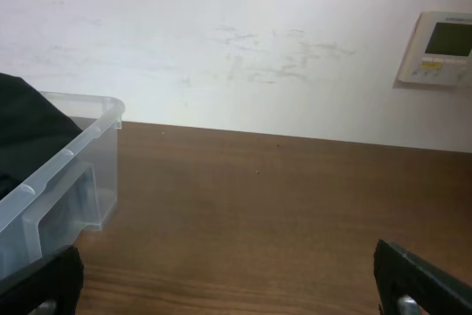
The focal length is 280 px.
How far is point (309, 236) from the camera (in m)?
0.350
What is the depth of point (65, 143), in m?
0.263
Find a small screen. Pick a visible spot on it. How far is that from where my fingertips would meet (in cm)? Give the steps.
Where the fingertips would meet: pixel (216, 260), depth ≈ 9.5 cm
Small screen: pixel (452, 48), depth ≈ 51.7 cm
Ahead = object depth − fingertip depth = 51.7 − 9.5 = 42.2 cm
Right of the fingertips ≈ 43.3 cm
Down from the fingertips ≈ -23.3 cm
Distance = √(ahead² + right² + down²) = √(42.2² + 43.3² + (-23.3)²) = 64.8 cm
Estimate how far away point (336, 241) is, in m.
0.347
